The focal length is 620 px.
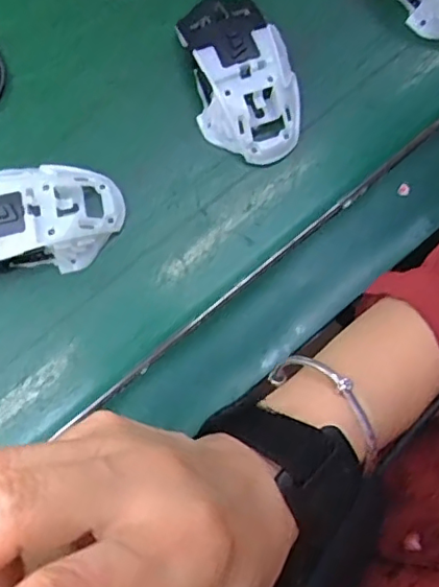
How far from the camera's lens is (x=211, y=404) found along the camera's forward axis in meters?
0.384

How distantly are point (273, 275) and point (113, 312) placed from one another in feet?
0.343

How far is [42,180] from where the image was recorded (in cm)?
37.1

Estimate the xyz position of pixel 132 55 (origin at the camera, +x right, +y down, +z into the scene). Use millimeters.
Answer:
(-59, -162, 414)

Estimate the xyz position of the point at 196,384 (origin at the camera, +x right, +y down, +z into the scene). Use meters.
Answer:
(-0.014, 0.056, 0.385)

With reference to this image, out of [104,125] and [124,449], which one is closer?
[124,449]

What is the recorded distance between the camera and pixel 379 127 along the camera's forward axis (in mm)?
427

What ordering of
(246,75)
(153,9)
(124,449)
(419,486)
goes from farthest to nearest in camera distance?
(153,9), (246,75), (419,486), (124,449)

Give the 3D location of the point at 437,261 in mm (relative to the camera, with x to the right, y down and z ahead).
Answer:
(117, -17, 341)

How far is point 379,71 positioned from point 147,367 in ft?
0.850

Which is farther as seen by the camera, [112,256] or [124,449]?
[112,256]

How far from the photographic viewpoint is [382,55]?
43.7 cm

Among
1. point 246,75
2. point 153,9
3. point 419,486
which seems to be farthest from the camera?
point 153,9

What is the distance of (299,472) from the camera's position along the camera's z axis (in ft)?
0.766

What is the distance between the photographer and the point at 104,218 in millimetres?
385

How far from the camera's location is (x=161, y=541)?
16.3cm

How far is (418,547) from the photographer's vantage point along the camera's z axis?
299 millimetres

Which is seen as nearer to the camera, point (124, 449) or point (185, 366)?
point (124, 449)

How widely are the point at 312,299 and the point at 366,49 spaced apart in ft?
0.606

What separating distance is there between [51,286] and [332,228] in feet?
0.604

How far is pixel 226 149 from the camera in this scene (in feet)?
1.336

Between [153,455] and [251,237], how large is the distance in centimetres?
24.3

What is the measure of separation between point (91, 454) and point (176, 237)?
230 mm
